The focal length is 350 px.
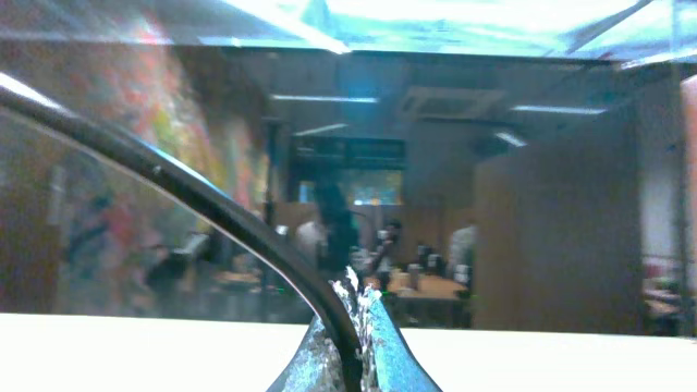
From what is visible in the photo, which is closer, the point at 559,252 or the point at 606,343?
the point at 606,343

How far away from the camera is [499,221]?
0.750 metres

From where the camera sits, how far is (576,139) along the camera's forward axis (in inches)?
29.83

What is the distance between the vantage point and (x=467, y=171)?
31.27 inches

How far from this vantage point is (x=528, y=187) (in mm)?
757

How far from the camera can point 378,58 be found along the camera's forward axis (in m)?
0.870

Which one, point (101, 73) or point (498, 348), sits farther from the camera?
point (101, 73)

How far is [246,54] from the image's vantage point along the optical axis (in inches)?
34.40

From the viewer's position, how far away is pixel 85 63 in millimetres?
855

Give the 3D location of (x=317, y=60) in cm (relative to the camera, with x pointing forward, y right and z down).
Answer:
(87.2, -6.8, -33.0)

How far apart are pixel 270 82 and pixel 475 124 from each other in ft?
1.643

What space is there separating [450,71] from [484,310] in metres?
0.556

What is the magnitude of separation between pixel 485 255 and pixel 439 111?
1.139 ft

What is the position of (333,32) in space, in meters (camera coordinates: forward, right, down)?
(0.884, -0.029, -0.407)

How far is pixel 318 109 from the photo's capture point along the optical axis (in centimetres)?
84.6

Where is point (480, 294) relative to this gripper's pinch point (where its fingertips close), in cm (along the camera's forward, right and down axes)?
(61.6, 27.4, 16.8)

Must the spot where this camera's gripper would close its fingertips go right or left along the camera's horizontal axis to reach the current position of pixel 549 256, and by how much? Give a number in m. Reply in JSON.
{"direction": "right", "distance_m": 0.410}

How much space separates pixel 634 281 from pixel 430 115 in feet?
1.682

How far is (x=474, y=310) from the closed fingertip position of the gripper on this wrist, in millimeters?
691

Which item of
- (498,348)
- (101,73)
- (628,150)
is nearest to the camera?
(498,348)

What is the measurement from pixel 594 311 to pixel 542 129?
1.279 feet

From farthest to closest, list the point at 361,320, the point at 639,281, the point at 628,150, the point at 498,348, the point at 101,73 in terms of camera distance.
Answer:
the point at 101,73 > the point at 628,150 > the point at 639,281 > the point at 498,348 > the point at 361,320

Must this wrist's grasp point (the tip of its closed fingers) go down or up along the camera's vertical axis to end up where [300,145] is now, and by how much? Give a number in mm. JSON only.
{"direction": "up", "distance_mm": 149}

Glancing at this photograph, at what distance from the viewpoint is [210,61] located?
0.869m

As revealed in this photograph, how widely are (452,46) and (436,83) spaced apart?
4.19 inches

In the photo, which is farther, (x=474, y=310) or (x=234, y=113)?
(x=234, y=113)

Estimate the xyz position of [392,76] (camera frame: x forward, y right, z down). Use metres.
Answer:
(0.863, 0.116, -0.287)
